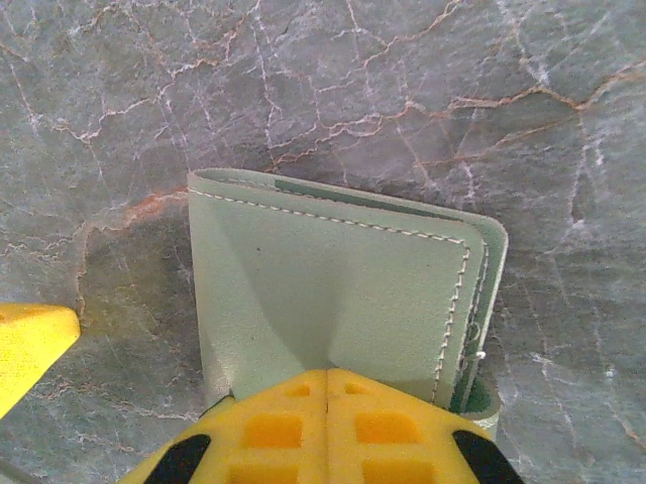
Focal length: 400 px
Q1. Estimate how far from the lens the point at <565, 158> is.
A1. The distance from the camera to the point at <565, 158> is 3 inches.

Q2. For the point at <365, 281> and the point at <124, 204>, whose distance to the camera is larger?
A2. Of the pair the point at <365, 281> and the point at <124, 204>, the one farther out is the point at <124, 204>.

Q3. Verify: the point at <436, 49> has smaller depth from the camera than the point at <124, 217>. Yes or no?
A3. yes

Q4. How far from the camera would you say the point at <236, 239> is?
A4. The depth at the point at <236, 239> is 4 inches.

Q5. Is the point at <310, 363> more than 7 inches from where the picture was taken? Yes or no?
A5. no

